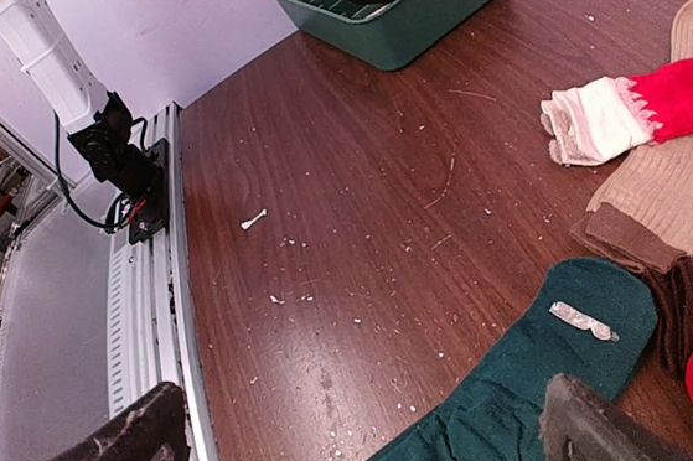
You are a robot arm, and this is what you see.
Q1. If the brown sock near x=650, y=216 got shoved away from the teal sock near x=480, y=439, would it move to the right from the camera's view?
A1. yes

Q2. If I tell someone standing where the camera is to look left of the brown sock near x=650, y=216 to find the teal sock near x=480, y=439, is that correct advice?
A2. yes

